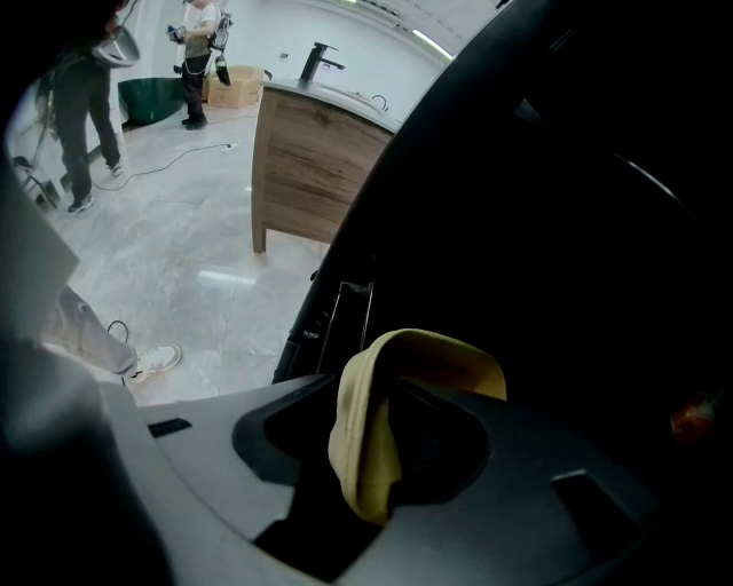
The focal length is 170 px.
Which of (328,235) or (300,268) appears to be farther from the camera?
(300,268)

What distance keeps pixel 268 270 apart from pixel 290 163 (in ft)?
1.814

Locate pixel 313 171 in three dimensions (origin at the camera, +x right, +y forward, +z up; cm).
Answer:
(-17.2, 50.0, 40.1)

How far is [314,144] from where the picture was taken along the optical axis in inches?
16.53

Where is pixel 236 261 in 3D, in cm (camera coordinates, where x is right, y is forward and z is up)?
(-65.9, 76.7, 15.0)

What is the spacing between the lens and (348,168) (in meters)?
0.504

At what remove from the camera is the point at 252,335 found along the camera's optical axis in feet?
2.190

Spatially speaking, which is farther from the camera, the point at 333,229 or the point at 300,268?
the point at 300,268

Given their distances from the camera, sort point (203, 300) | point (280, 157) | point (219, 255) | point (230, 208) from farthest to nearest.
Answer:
point (230, 208) → point (219, 255) → point (203, 300) → point (280, 157)

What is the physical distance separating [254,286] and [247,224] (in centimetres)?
42.6

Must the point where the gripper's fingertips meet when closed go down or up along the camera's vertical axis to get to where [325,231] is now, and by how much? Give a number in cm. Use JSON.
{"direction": "up", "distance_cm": 32.9}

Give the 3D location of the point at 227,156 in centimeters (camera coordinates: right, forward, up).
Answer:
(-119.1, 103.0, 117.0)

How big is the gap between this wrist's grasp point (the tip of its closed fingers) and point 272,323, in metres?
0.761

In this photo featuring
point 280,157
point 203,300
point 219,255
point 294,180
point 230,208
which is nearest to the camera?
point 280,157

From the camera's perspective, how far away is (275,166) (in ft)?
1.510

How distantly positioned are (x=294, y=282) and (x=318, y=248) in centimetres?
29.5

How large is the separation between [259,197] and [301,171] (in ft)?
0.666

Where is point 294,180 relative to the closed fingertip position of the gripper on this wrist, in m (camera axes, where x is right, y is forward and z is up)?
(-0.236, 0.413, 0.439)

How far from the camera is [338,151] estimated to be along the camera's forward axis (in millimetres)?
448

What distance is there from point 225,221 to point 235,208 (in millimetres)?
127

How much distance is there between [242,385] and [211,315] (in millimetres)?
331

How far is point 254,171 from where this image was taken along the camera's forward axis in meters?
0.456

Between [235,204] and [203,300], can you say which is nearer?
[203,300]

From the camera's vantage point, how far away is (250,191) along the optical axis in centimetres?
99.2

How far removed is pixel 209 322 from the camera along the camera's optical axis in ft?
1.944

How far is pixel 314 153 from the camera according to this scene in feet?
1.462
